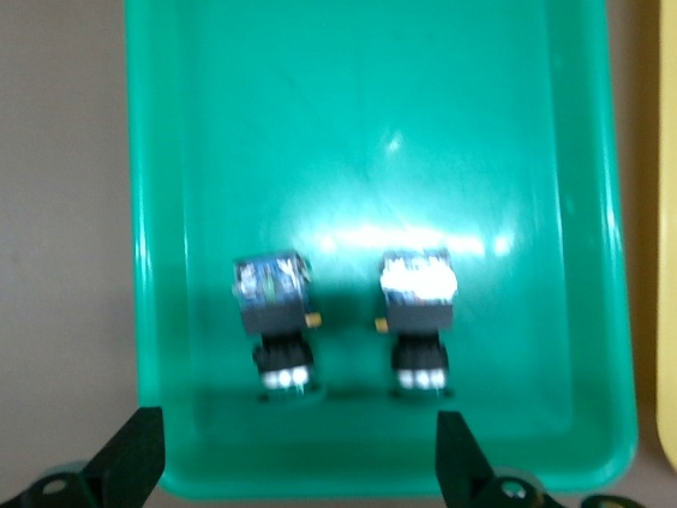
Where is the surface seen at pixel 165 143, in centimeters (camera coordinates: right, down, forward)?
(-9.7, -6.2, 25.7)

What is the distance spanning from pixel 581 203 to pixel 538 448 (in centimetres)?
13.0

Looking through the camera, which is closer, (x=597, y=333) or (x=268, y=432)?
(x=597, y=333)

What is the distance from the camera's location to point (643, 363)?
0.245m

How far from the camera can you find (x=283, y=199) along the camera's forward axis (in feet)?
0.871

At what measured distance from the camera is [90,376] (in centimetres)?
27.1

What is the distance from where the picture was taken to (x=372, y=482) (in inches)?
9.24

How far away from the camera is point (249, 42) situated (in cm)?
26.9

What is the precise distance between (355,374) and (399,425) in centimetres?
3.7

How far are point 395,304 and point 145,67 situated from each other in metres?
0.183

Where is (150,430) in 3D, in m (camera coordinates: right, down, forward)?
(-0.057, 0.053, 0.139)

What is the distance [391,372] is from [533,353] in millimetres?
78

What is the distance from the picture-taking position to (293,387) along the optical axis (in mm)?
235

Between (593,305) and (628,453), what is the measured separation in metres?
0.073

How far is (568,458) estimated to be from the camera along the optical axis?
9.28 inches

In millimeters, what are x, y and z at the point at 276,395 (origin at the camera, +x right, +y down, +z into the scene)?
(-32, 73, 238)

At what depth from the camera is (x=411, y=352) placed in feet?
0.761

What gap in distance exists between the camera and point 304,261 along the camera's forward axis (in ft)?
0.866

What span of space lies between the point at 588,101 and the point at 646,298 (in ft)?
0.358

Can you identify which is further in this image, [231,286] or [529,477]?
[231,286]
